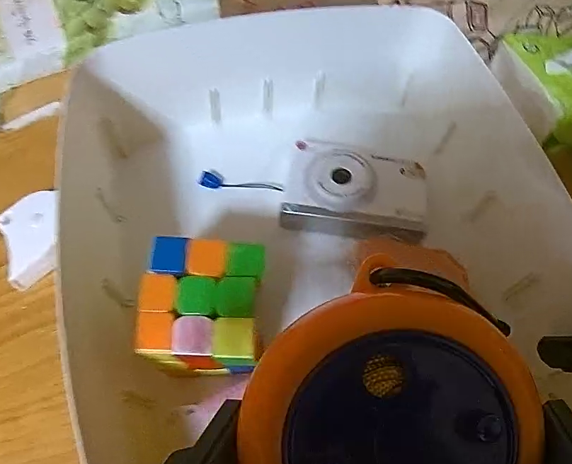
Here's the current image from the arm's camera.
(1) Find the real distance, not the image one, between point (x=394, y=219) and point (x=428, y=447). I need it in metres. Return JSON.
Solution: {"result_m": 0.186}
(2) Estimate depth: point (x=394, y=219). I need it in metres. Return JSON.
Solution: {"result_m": 0.257}
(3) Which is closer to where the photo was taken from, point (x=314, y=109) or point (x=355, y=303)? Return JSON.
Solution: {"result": "point (x=355, y=303)"}
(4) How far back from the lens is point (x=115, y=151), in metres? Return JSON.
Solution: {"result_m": 0.289}
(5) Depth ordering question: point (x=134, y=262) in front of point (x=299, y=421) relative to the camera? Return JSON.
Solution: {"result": false}
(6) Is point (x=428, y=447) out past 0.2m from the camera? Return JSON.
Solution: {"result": false}
